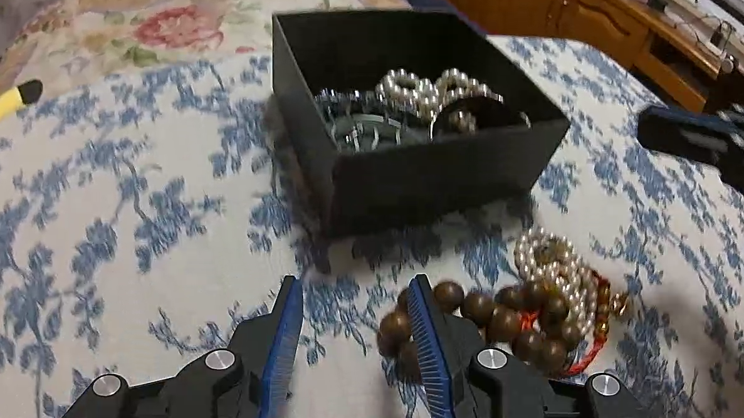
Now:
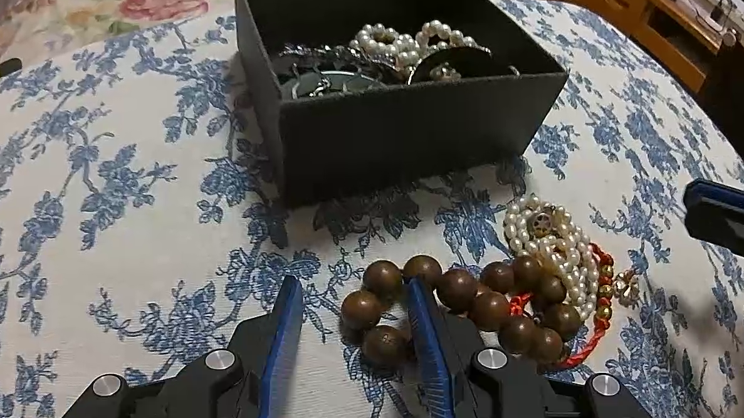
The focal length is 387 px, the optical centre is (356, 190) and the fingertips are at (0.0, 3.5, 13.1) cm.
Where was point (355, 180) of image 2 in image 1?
[387, 215]
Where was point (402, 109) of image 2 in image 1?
[430, 156]
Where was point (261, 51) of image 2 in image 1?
[310, 101]
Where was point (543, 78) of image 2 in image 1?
[549, 127]
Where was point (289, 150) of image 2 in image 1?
[337, 191]
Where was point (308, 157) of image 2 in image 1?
[352, 197]
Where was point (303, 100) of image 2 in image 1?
[347, 147]
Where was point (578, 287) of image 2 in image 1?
[579, 306]
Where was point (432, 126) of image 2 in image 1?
[455, 170]
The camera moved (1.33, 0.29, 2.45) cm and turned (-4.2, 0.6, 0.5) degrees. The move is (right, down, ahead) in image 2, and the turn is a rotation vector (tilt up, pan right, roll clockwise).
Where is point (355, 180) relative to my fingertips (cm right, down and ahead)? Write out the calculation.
Match in image 1: (387, 215)
Lens distortion: small
Without the rotation = (387, 215) rotated by (4.2, -0.6, -0.5) degrees = (383, 186)
Disparity in x = 383 − 355 = 28 px
Pixels from centre = 383 − 356 = 27 px
Depth = (focal length × move right − pixels from centre × move ahead) ÷ disparity = (387 × 1.33 − 27 × 2.45) ÷ 28 = (514.71 − 66.15) ÷ 28 = 448.56 ÷ 28 = 16.0 cm
Right of the camera = (x − centre x) × depth ÷ focal length = (355 − 356) × 16.0 ÷ 387 = 0.0 cm
Down from the camera = (y − centre y) × depth ÷ focal length = (180 − 190) × 16.0 ÷ 387 = -0.4 cm
From the fingertips = (right, down, depth) − fingertips = (0.0, -0.4, 16.0) − (0.0, 3.5, 13.1) = (0.0, -3.9, 2.9) cm
Would closing now pinch that exact spot? no
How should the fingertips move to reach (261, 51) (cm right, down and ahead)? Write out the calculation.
Match in image 1: (310, 101)
Lens distortion: too large to triangulate
Depth by eye ≈ 12.6 cm
Right of the camera ≈ -3.4 cm
Down from the camera ≈ -4.9 cm
From the fingertips = (right, down, depth) − fingertips = (-3.4, -4.9, 12.6) − (0.0, 3.5, 13.1) = (-3.4, -8.4, -0.5) cm
Would closing now pinch that exact spot? no
